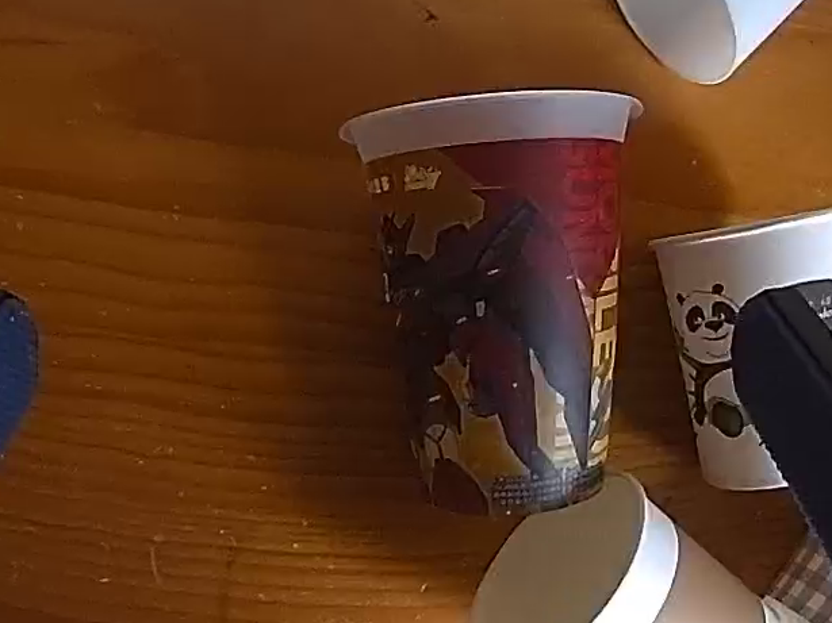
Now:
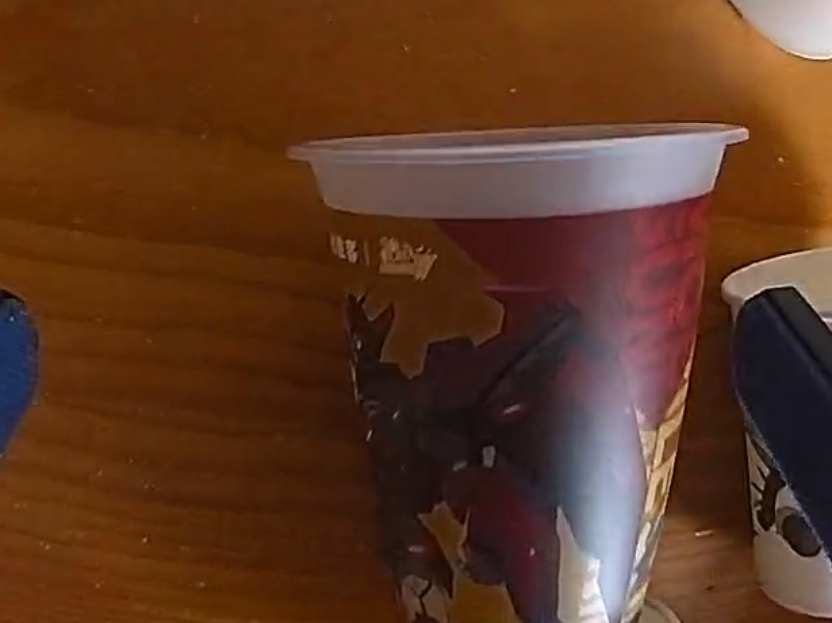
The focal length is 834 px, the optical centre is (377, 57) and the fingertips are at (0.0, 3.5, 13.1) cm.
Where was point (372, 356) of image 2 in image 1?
[400, 254]
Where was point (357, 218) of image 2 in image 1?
[387, 159]
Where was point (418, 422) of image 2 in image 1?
[433, 293]
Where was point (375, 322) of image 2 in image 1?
[402, 229]
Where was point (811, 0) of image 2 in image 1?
[704, 43]
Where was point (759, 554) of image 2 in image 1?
[700, 450]
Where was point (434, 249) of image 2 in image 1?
[439, 167]
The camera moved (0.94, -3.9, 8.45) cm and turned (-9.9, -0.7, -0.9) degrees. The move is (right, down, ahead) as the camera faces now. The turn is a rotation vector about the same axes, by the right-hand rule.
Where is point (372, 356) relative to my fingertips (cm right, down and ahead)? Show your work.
Match in image 1: (400, 254)
Lens distortion: small
Without the rotation = (400, 254) rotated by (9.9, 0.7, 0.9) degrees = (408, 107)
Parallax in y = 107 - 356 = -249 px
Pixels from centre = 107 - 57 = 50 px
Depth = (focal length * move down - pixels from centre * move ahead) / parallax = (834 * (-3.9) - 50 * 8.45) / (-249) = (-3252.6 - 422.5) / (-249) = -3675.1 / (-249) = 14.8 cm
Right of the camera ≈ -0.1 cm
Down from the camera ≈ 5.5 cm
Offset = (right, down, depth) - fingertips = (-0.1, 5.5, 14.8) - (0.0, 3.5, 13.1) = (-0.1, 2.0, 1.7) cm
Would the fingertips close on that exact spot? no
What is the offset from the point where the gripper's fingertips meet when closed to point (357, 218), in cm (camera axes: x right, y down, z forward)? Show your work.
Match in image 1: (387, 159)
Lens distortion: small
Without the rotation = (387, 159) rotated by (9.9, 0.7, 0.9) degrees = (397, 15)
Parallax in y = 15 - 218 = -203 px
Pixels from centre = 15 - 57 = -42 px
Depth = (focal length * move down - pixels from centre * move ahead) / parallax = (834 * (-3.9) - (-42) * 8.45) / (-203) = (-3252.6 - (-354.9)) / (-203) = -2897.7 / (-203) = 14.3 cm
Right of the camera = (x - centre x) * depth / focal length = (357 - 377) * 14.3 / 834 = -0.3 cm
Down from the camera = (y - centre y) * depth / focal length = (218 - 57) * 14.3 / 834 = 2.8 cm
Offset = (right, down, depth) - fingertips = (-0.3, 2.8, 14.3) - (0.0, 3.5, 13.1) = (-0.3, -0.7, 1.2) cm
Would the fingertips close on that exact spot? maybe
